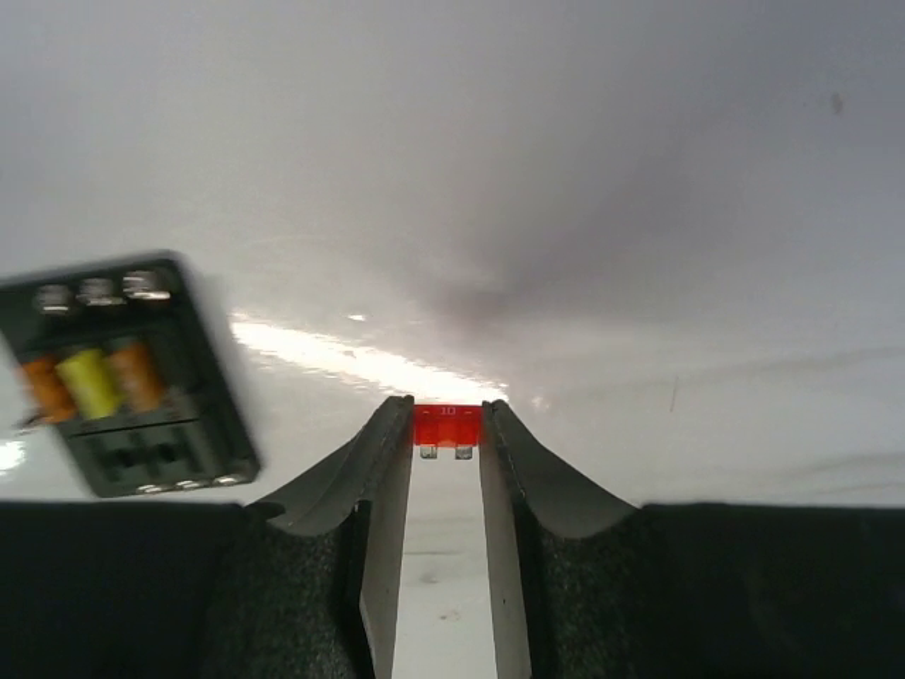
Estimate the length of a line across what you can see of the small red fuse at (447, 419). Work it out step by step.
Physical size ≈ 1.1 cm
Edges: (446, 447), (448, 404)
Size in the image = sqrt((448 - 446)^2 + (447 - 404)^2) = 43 px
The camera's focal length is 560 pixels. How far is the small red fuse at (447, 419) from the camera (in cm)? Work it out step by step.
Depth = focal length * physical size / size in the image = 560 * 1.1 / 43 = 14.3 cm
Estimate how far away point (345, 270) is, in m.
0.17
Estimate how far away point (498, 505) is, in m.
0.08
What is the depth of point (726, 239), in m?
0.16
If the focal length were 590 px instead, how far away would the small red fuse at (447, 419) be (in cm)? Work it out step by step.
Depth = focal length * physical size / size in the image = 590 * 1.1 / 43 = 15.1 cm
